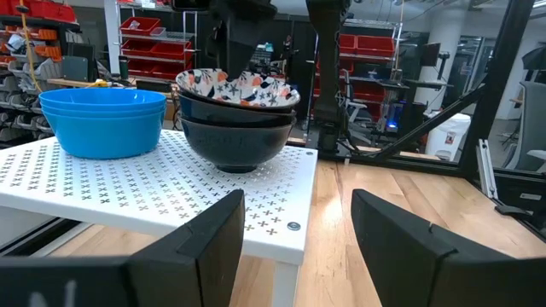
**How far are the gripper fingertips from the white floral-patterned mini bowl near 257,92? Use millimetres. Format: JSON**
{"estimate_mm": 219}

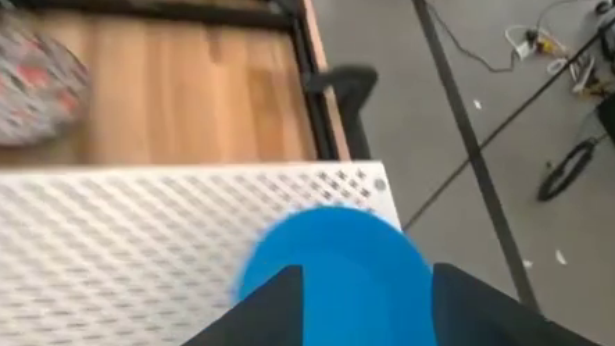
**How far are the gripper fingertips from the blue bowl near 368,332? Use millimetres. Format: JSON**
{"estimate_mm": 189}

